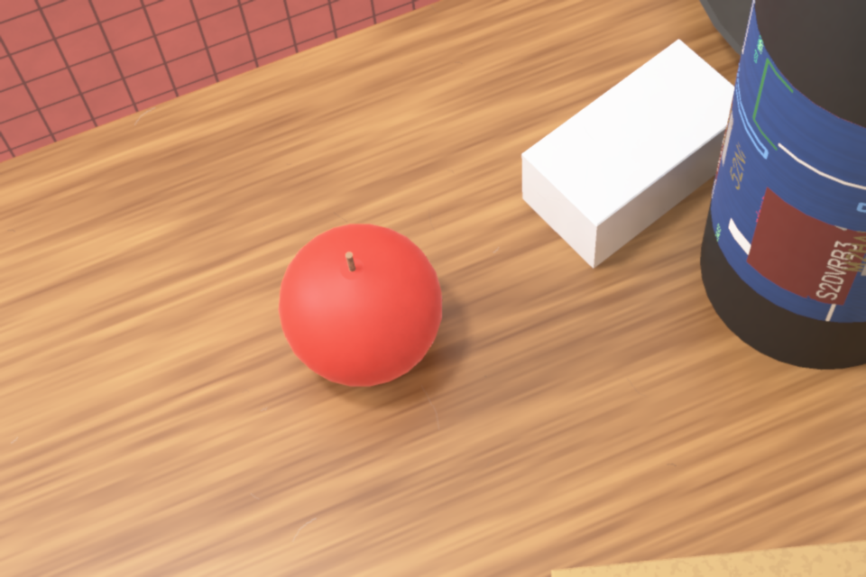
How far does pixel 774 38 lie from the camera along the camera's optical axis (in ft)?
1.312

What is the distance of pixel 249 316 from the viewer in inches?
21.81

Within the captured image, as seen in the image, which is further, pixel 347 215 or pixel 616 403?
pixel 347 215

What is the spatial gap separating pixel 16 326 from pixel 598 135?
0.238 metres

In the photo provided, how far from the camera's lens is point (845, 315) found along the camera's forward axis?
48.8 cm

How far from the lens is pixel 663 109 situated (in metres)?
0.546

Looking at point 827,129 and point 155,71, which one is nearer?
point 827,129

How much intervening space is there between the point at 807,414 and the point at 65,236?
299 mm

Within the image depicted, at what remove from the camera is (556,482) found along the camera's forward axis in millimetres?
515

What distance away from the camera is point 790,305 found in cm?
49.3

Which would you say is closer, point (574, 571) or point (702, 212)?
point (574, 571)

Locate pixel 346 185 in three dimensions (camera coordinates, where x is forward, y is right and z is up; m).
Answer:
(0.579, -0.035, 0.042)

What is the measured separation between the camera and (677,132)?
54.1cm

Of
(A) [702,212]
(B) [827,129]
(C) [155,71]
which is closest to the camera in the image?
(B) [827,129]

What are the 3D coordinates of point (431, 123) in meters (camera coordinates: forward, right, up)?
(0.591, -0.001, 0.069)

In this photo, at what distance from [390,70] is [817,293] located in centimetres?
21.5

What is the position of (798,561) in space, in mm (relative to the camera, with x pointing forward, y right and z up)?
(472, 121, -90)

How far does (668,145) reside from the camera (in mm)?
538

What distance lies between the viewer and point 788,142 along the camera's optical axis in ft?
1.386

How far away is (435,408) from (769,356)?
0.414 feet

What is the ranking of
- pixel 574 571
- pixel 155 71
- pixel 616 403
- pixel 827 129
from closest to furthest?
pixel 827 129
pixel 574 571
pixel 616 403
pixel 155 71

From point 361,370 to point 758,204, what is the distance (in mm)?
149

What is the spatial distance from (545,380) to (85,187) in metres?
0.207
